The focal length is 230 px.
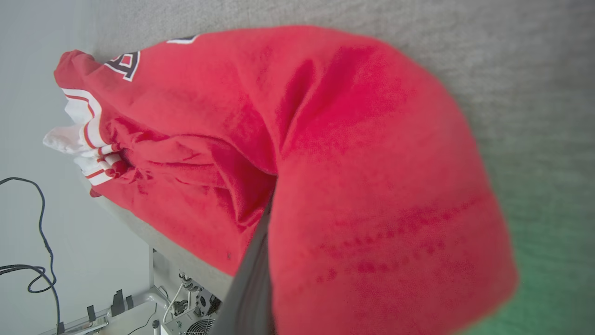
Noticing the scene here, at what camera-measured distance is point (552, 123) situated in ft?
0.17
